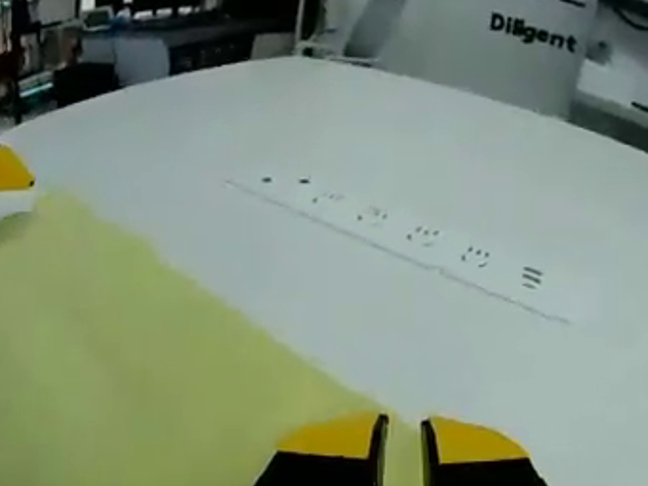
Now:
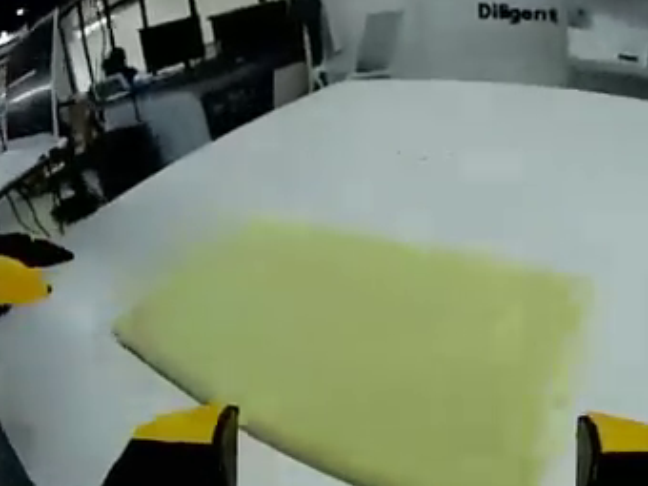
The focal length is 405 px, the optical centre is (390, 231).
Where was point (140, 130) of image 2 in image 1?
[107, 69]
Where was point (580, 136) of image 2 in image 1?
[559, 189]
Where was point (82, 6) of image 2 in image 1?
out of view
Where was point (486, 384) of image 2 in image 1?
out of view
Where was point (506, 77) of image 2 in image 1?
[504, 97]
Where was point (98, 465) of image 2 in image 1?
out of view
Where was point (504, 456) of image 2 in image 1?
out of view
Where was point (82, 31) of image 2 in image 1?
out of view
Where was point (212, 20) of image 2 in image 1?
out of view
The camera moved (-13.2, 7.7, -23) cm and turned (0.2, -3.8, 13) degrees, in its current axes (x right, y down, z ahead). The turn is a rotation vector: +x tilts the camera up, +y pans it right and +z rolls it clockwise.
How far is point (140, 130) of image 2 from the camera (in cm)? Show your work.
Match in image 1: (107, 69)
Lens distortion: too large to triangulate
Depth by eye ≈ 215.0 cm
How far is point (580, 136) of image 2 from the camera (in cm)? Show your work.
Match in image 1: (559, 189)
Lens distortion: too large to triangulate
Depth by eye ≈ 63.7 cm
